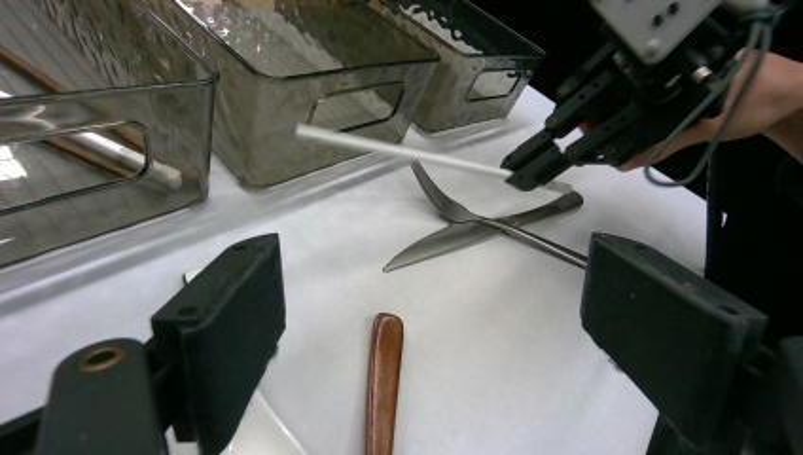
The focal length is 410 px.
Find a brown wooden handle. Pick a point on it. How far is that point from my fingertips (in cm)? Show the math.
Where the fingertips would meet: at (436, 255), depth ~ 11.4 cm
Brown wooden handle: at (389, 327), depth ~ 20.5 cm
Ahead = object depth - fingertip depth = 20.5 - 11.4 = 9.1 cm
Right of the fingertips ~ -1.6 cm
Down from the fingertips ~ 4.2 cm
Straight-line distance = sqrt(ahead**2 + right**2 + down**2) = sqrt(9.1**2 + (-1.6)**2 + 4.2**2) = 10.1 cm
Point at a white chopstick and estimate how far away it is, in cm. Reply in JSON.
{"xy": [307, 131], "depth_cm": 23.6}
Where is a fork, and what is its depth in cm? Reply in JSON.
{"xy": [453, 211], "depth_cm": 29.9}
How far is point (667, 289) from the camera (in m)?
0.073
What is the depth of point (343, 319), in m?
0.209
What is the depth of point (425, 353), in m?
0.211
